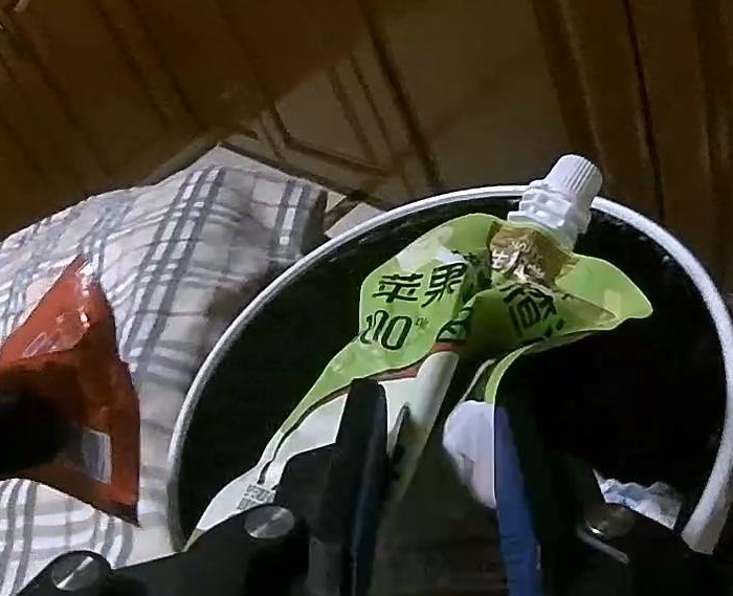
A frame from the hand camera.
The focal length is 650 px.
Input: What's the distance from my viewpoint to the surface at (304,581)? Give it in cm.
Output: ~7.9 centimeters
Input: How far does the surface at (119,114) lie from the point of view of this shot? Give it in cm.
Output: ~151.6 centimeters
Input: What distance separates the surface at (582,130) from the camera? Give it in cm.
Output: ~62.1 centimeters
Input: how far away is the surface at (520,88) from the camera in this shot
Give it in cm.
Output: ~65.1 centimeters
